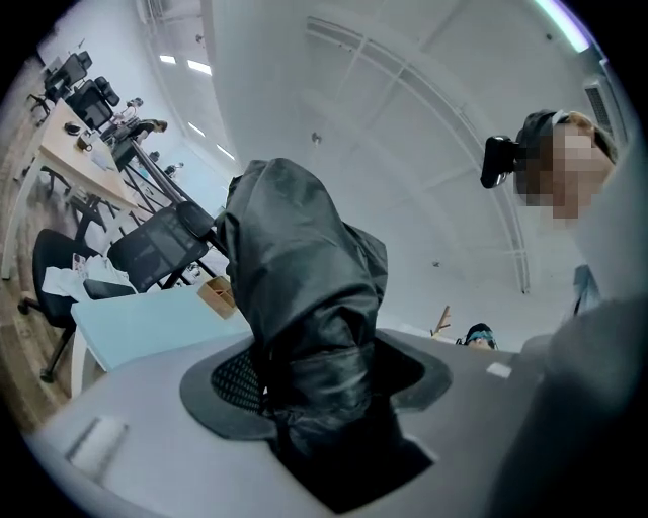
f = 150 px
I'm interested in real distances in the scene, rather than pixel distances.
The estimated distance from the point at (184, 261) to the point at (397, 214) is 3.51 m.
Taking depth into account, the point at (435, 205) and the point at (247, 358) are 3.25 m apart.
Relative to the camera, the point at (247, 358) sits at a depth of 0.08 m.
In camera coordinates, the point at (405, 150) has a depth of 1.94 m.
The additional distance from the camera to the point at (291, 140), beyond the point at (435, 205), is 0.44 m.
